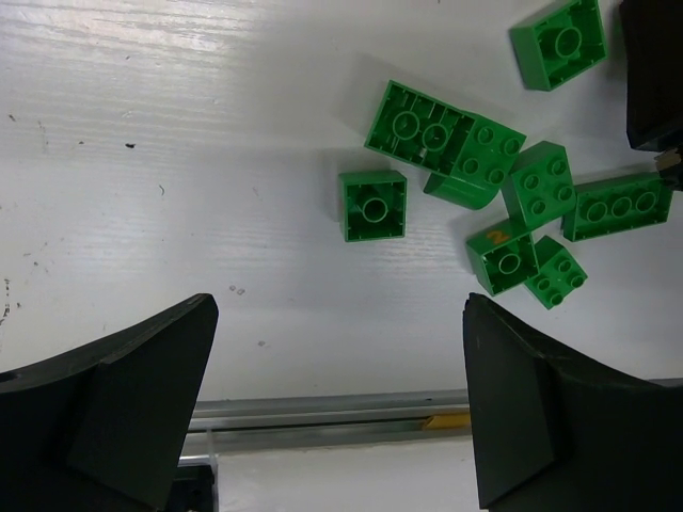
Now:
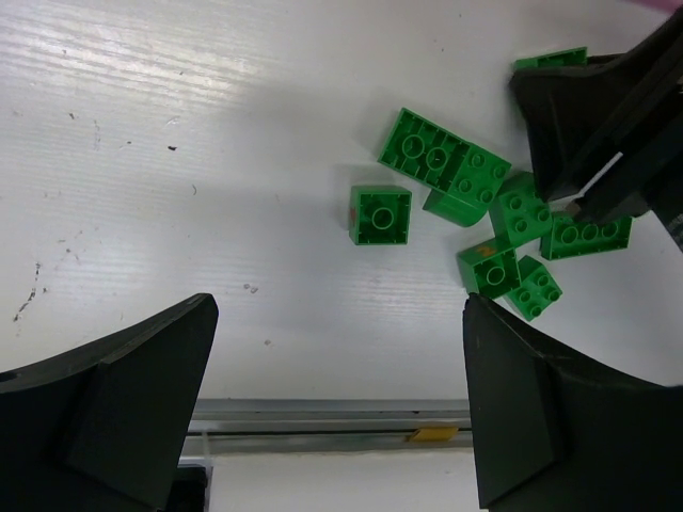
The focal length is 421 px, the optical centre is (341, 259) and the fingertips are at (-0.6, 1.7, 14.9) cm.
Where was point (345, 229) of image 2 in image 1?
[335, 221]
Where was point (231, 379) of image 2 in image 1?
[227, 381]
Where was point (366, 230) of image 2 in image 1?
[357, 224]
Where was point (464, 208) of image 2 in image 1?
[471, 190]
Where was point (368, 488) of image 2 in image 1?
[380, 476]
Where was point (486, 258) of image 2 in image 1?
[497, 246]
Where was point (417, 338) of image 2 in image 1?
[425, 330]
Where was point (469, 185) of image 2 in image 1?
[475, 164]
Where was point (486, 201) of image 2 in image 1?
[496, 181]
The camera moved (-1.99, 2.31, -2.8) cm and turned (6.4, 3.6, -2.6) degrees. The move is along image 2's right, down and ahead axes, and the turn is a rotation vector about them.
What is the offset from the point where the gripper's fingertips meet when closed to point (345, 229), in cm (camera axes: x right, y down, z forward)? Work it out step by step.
Match in image 1: (335, 221)
Lens distortion: small
Corrected for the turn = (335, 221) rotated by (-6.4, -3.6, 2.6) degrees = (309, 267)
Parallax in y = 267 - 229 = 38 px
Pixels from centre = 267 - 259 = 8 px
Depth = (focal length · move down - pixels from centre · move ahead) / parallax = (421 · 2.31 - 8 · (-2.8)) / 38 = (972.51 - (-22.4)) / 38 = 994.91 / 38 = 26.2 cm
Right of the camera = (x - centre x) · depth / focal length = (345 - 341) · 26.2 / 421 = 0.2 cm
Down from the camera = (y - centre y) · depth / focal length = (229 - 259) · 26.2 / 421 = -1.9 cm
Offset = (right, down, depth) - fingertips = (0.2, -1.9, 26.2) - (-0.6, 1.7, 14.9) = (0.8, -3.6, 11.3) cm
Between the fingers? no
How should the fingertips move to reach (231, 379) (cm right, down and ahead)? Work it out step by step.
Match in image 1: (227, 381)
Lens distortion: small
Corrected for the turn = (227, 381) rotated by (-6.4, -3.6, 2.6) degrees = (186, 431)
Parallax in y = 431 - 379 = 52 px
Pixels from centre = 431 - 259 = 172 px
Depth = (focal length · move down - pixels from centre · move ahead) / parallax = (421 · 2.31 - 172 · (-2.8)) / 52 = (972.51 - (-481.6)) / 52 = 1454.11 / 52 = 28.0 cm
Right of the camera = (x - centre x) · depth / focal length = (231 - 341) · 28.0 / 421 = -7.3 cm
Down from the camera = (y - centre y) · depth / focal length = (379 - 259) · 28.0 / 421 = 8.0 cm
Offset = (right, down, depth) - fingertips = (-7.3, 8.0, 28.0) - (-0.6, 1.7, 14.9) = (-6.7, 6.3, 13.1) cm
Between the fingers? no
